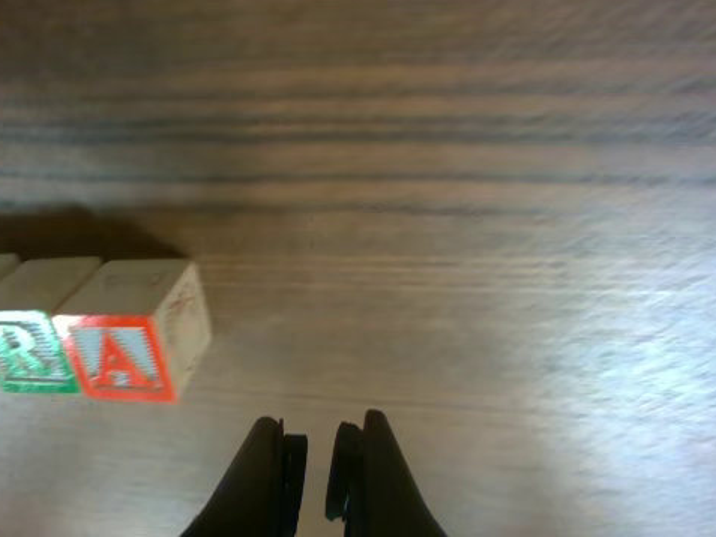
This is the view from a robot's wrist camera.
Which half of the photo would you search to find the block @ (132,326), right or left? Left.
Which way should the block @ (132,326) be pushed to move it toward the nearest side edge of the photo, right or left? Left.
